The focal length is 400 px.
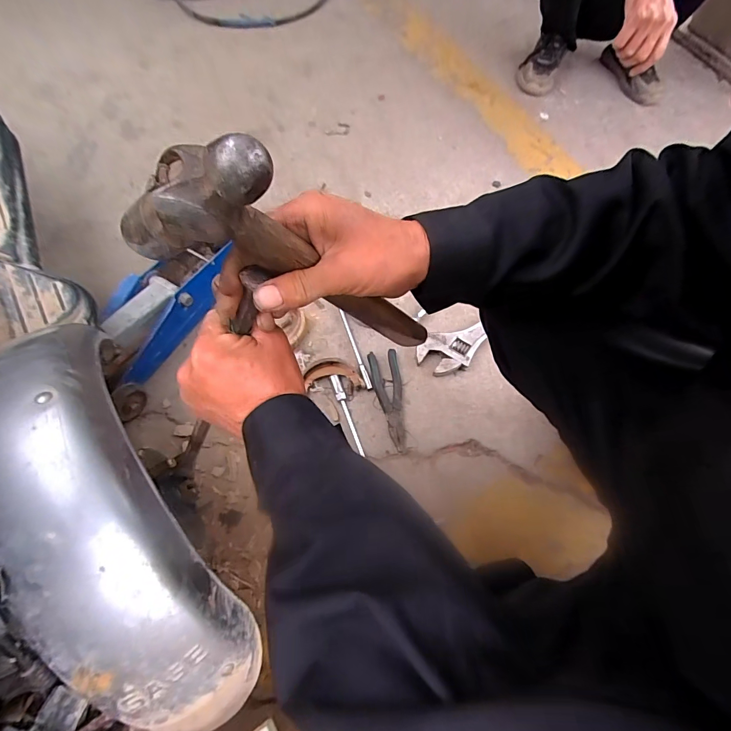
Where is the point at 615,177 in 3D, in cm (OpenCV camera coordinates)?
(19.5, -14.7, 30.9)

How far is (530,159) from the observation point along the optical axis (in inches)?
41.31

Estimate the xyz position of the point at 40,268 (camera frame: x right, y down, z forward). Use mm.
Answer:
(-476, -143, 579)

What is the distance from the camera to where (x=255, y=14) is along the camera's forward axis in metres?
1.281

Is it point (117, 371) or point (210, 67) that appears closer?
point (117, 371)

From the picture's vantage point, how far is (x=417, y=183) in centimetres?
96.5

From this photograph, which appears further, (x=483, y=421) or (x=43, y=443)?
(x=483, y=421)

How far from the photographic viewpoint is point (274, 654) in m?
0.194

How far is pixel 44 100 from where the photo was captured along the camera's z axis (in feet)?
3.370

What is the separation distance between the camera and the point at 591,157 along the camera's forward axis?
1.072 metres

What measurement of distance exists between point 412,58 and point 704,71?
864 mm

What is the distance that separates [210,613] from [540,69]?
143.9cm

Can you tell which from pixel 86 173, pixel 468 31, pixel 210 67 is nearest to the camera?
pixel 86 173

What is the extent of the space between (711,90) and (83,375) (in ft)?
5.488

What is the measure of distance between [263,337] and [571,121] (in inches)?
48.11

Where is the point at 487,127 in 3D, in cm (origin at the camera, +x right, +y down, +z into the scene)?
(32.8, -64.1, 106.4)

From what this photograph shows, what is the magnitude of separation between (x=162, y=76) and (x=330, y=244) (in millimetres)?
1235

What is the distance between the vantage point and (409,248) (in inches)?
10.32

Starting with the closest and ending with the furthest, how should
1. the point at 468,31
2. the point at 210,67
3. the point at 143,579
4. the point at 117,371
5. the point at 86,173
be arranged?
the point at 143,579, the point at 117,371, the point at 86,173, the point at 210,67, the point at 468,31

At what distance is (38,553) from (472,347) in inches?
25.35

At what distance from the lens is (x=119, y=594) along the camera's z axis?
9.93 inches

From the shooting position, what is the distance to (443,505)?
63.8 cm

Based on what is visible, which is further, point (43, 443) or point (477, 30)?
point (477, 30)
